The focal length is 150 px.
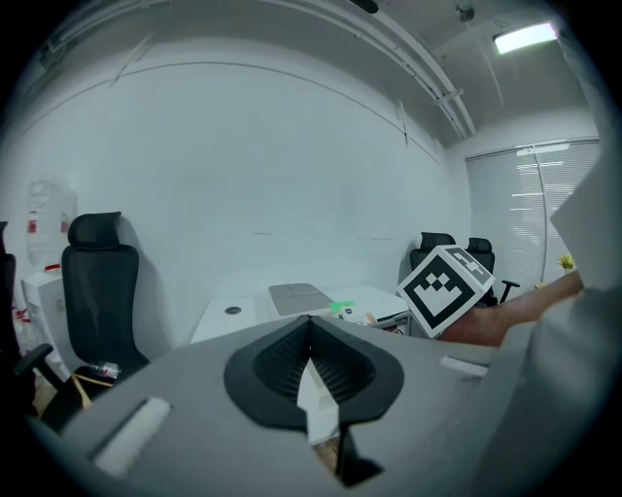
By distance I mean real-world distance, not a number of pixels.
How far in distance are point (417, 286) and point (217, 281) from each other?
2.359 ft

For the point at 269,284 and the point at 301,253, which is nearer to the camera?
the point at 269,284

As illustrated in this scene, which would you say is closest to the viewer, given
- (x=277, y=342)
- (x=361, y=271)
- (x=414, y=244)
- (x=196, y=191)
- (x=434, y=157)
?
(x=277, y=342)

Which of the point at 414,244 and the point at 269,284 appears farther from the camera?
the point at 414,244

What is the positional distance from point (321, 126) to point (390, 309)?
3.601 ft

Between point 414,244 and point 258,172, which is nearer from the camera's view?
point 258,172

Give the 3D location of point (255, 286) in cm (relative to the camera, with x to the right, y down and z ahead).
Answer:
(-27.1, 19.7, 66.3)

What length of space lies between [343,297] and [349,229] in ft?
1.334

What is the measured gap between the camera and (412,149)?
1233 mm

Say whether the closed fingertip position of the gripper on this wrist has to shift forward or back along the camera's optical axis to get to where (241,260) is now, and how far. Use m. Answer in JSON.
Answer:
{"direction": "forward", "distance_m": 0.525}

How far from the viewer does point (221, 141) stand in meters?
0.554

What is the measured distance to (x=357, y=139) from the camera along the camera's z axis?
2.937 ft

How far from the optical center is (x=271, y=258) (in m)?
0.694

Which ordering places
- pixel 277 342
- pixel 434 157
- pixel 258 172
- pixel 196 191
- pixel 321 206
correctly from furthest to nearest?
1. pixel 434 157
2. pixel 321 206
3. pixel 258 172
4. pixel 196 191
5. pixel 277 342

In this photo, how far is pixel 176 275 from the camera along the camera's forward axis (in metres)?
0.510

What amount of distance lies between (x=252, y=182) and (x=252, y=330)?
70.7 cm

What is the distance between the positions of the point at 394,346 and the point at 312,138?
978 mm

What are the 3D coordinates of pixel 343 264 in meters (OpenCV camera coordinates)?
(0.194, 0.114, 0.875)

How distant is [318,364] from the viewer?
9.1cm

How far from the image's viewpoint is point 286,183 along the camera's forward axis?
70.6 cm

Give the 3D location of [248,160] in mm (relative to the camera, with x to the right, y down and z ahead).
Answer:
(-307, -415, 620)

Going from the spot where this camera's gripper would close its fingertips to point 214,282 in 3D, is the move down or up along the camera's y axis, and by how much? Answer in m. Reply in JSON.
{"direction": "down", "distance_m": 0.116}

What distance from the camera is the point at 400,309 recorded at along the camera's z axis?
0.577m

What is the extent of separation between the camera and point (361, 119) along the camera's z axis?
913 mm

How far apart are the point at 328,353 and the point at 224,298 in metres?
0.690

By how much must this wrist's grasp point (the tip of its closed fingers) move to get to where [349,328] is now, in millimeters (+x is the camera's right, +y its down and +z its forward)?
(17, 1, -24)

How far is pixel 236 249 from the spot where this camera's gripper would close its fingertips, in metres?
0.623
